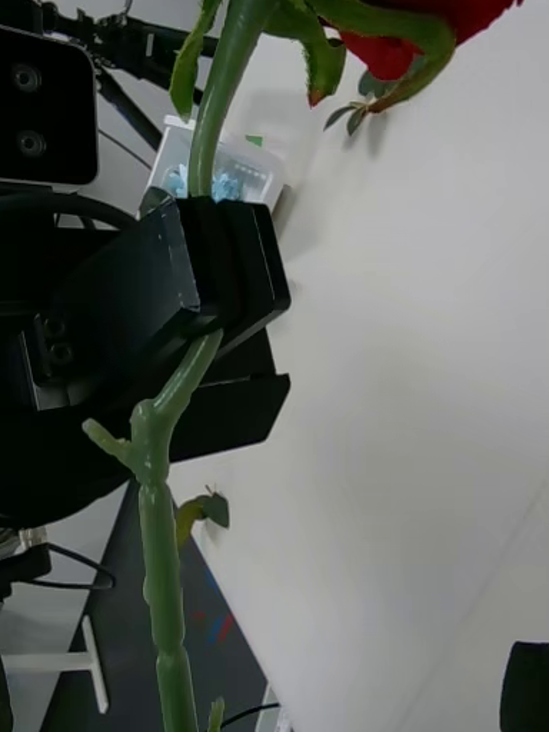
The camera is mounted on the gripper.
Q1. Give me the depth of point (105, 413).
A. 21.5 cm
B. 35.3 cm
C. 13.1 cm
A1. C

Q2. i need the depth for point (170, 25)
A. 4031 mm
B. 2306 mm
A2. B

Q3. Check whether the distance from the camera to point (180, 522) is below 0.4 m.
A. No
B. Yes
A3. A

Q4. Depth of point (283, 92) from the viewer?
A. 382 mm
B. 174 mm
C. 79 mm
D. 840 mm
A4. D

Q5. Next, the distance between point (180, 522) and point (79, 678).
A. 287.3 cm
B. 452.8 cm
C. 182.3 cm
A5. A

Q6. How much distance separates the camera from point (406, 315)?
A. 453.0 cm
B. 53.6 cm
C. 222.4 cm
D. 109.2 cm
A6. B

